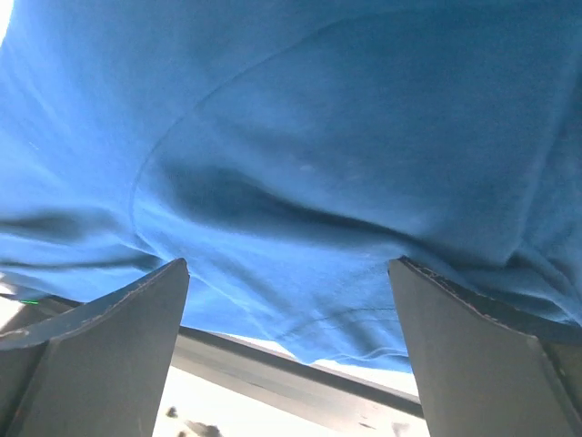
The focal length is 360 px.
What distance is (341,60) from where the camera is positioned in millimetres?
111

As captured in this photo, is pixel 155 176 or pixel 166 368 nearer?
pixel 166 368

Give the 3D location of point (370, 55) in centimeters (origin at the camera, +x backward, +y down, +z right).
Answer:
(-10.7, -4.9, 2.3)

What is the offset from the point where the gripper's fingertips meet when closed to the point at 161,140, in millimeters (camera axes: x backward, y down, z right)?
(-6, -51, -56)

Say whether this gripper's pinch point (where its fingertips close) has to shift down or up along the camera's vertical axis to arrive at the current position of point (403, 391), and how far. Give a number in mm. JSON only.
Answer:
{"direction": "down", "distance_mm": 113}

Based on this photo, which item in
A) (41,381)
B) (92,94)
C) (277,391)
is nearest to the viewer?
(41,381)

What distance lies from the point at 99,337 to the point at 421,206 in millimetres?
112

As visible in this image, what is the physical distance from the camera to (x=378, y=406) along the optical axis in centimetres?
29.1

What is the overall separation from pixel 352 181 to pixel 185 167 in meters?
0.075

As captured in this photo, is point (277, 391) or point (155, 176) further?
point (277, 391)

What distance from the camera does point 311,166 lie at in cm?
13.7

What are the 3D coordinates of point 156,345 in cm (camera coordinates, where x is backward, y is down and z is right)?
(-11.6, 4.1, -4.4)

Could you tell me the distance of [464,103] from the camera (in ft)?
0.362

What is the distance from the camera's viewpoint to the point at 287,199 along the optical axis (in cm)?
15.3

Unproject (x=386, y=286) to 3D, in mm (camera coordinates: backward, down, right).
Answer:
(-163, 31, 43)

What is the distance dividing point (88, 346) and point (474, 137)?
0.405 ft

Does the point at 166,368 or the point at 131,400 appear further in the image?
the point at 166,368

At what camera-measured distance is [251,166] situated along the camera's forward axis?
5.83 inches

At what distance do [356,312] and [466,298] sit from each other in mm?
95

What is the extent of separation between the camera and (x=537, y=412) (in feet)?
0.216

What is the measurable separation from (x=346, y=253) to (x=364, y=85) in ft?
0.228

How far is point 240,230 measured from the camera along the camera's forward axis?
16.4cm

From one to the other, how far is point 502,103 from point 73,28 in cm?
14.7

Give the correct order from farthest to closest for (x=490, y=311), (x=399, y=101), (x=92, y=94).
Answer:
(x=92, y=94), (x=399, y=101), (x=490, y=311)

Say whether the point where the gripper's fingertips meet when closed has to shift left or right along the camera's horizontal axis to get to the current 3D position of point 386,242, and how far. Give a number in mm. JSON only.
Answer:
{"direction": "right", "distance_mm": 39}

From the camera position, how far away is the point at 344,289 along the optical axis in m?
0.177

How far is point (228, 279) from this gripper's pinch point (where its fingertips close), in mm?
68
